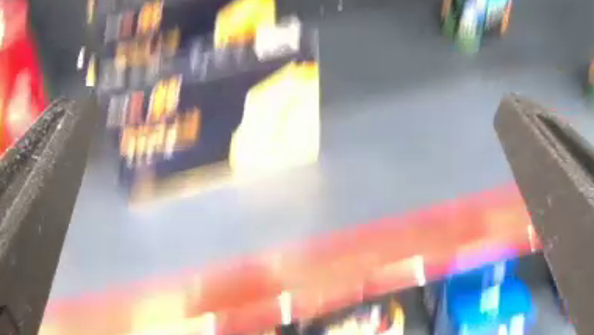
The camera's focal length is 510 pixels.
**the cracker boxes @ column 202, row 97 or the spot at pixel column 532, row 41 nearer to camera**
the cracker boxes @ column 202, row 97

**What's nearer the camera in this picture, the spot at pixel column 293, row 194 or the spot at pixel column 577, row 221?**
the spot at pixel column 577, row 221

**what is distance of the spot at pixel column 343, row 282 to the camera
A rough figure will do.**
about 14 in

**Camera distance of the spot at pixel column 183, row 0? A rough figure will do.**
about 17 in

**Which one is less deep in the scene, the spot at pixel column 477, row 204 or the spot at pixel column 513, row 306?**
the spot at pixel column 477, row 204

